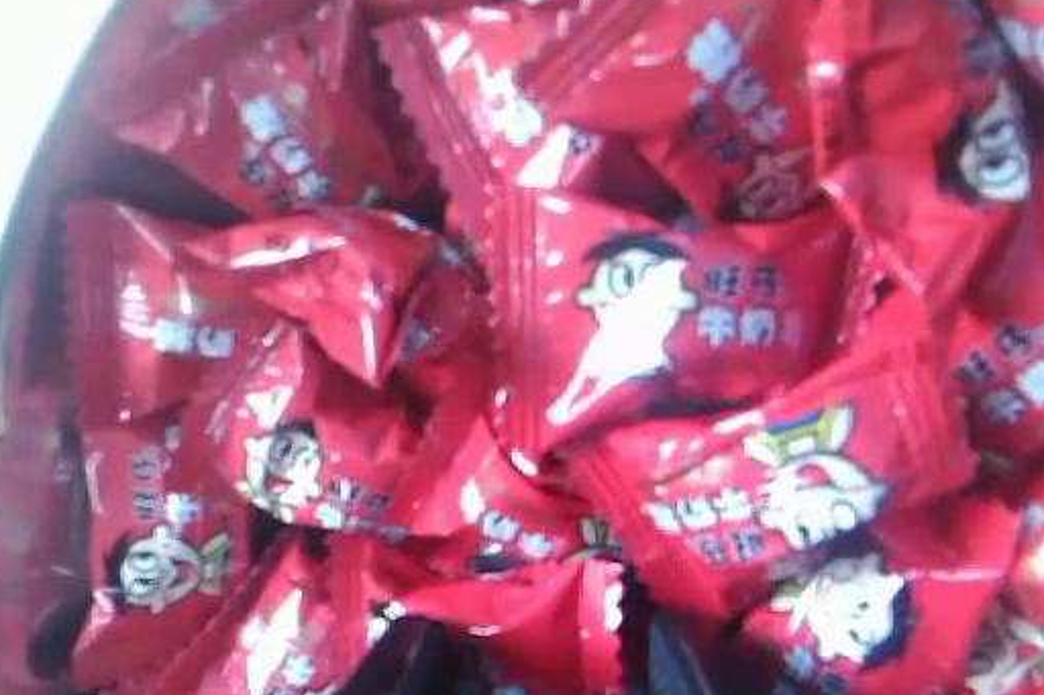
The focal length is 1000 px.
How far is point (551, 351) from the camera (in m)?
0.11
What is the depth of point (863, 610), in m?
0.11
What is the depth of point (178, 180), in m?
0.12
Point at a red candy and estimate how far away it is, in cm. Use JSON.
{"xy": [649, 316], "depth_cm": 10.5}
